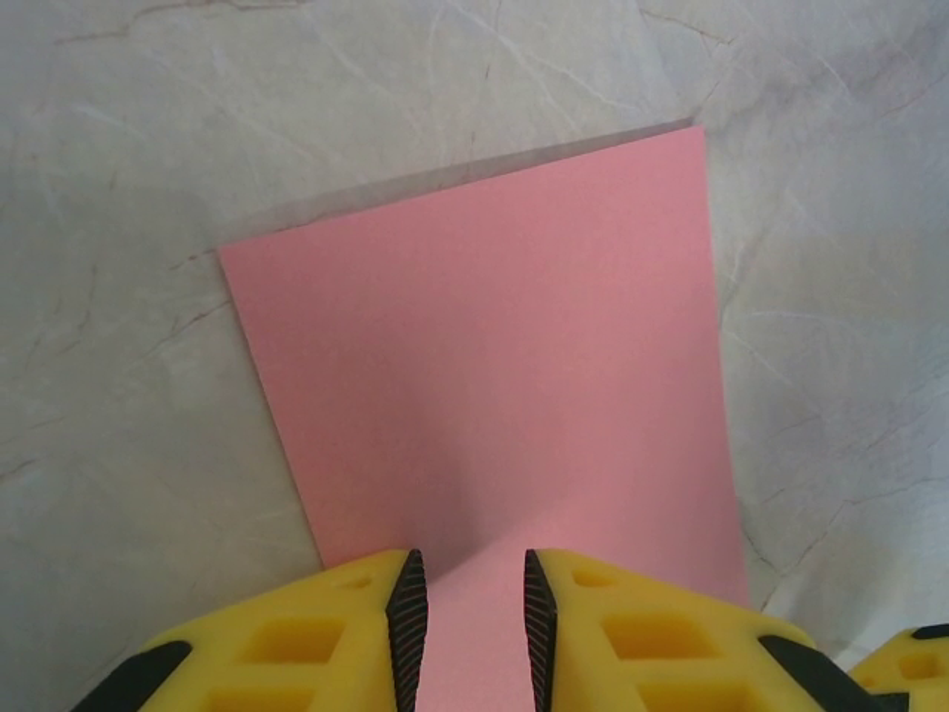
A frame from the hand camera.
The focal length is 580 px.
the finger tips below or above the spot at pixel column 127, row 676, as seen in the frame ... above
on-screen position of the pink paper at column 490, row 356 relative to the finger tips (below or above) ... above
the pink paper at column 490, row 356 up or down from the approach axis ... up
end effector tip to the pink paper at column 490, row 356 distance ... 4 cm
